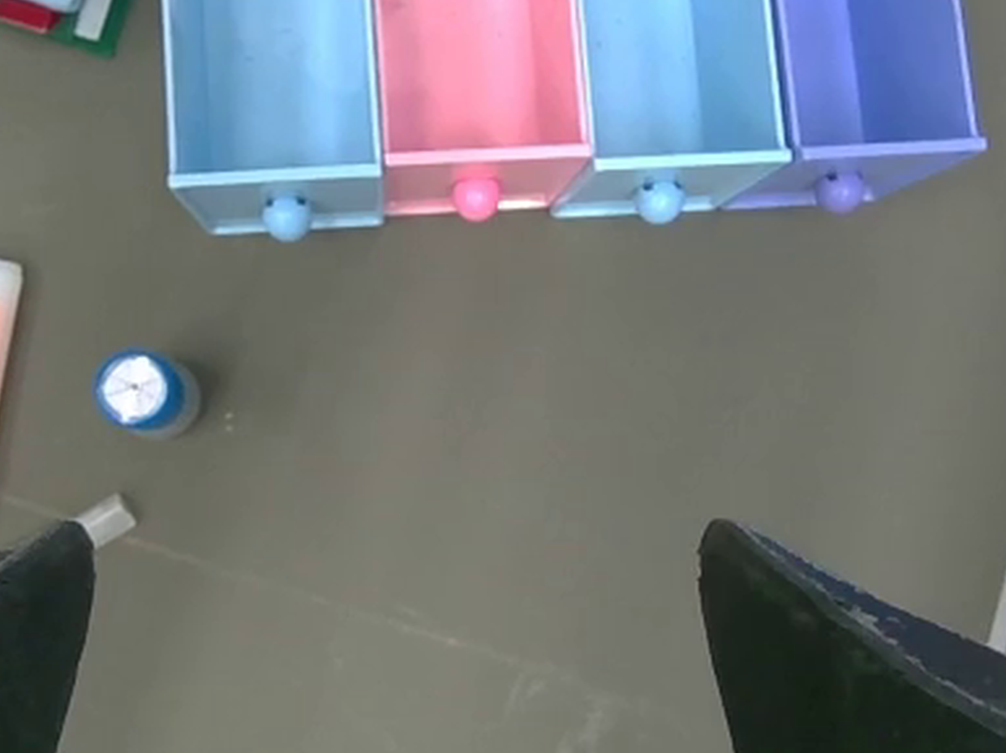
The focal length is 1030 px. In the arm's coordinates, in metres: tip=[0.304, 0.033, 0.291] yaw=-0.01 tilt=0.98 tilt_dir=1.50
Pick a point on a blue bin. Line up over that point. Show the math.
Blue bin: pixel (272, 95)
Spot straight below the gripper: (339, 520)
Error right in the picture: about -0.031 m
Error up in the picture: about 0.177 m
Picture right, in the arm's axes = (cos(yaw), sin(yaw)) = (cos(-0.01), sin(-0.01)) = (1.000, -0.010)
Picture up, in the arm's axes = (-sin(yaw), cos(yaw)) = (0.010, 1.000)
Move = error right * picture right + error up * picture up = -0.031 * (1.000, -0.010) + 0.177 * (0.010, 1.000) = (-0.029, 0.177) m
Goal = tip + move = (0.304, 0.033) + (-0.029, 0.177) = (0.275, 0.210) m
Distance to move = sqrt((-0.029)^2 + 0.177^2) = 0.179 m
Lined up already (within 0.02 m)? 0.179 >= 0.02, so no
